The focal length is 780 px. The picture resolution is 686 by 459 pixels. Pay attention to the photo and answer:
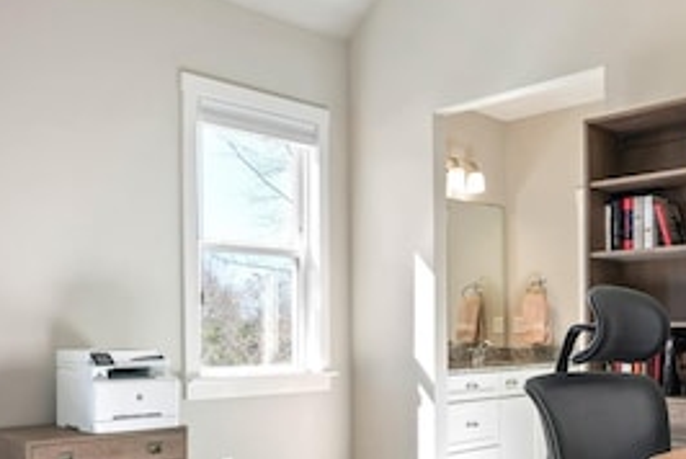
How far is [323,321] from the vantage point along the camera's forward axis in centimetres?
461

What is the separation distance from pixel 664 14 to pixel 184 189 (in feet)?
7.51

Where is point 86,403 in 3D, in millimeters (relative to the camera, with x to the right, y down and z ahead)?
(-1053, 713, 3038)

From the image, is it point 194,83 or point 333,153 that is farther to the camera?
point 333,153

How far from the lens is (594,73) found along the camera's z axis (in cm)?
400

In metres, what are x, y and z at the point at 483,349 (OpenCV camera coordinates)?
(0.89, 0.81, 5.34)

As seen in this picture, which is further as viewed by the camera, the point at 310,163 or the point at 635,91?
the point at 310,163

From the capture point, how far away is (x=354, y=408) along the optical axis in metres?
4.69

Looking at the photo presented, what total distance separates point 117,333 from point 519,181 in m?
3.66

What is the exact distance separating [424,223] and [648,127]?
120cm

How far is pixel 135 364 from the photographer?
3156 mm

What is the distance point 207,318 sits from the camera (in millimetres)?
4088

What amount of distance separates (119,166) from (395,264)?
169cm

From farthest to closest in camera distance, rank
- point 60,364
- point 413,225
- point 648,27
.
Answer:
point 413,225, point 648,27, point 60,364

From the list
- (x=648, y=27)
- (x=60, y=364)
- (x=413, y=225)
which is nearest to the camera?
(x=60, y=364)

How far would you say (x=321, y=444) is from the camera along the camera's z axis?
177 inches

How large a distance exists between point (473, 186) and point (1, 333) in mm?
3642

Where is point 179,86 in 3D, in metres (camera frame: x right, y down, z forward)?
(-0.85, -0.72, 4.01)

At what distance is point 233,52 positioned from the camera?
430 centimetres

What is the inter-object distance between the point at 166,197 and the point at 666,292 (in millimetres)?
2332

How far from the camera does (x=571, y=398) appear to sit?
1775 millimetres

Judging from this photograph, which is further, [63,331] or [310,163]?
[310,163]

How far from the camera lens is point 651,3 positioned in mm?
3835
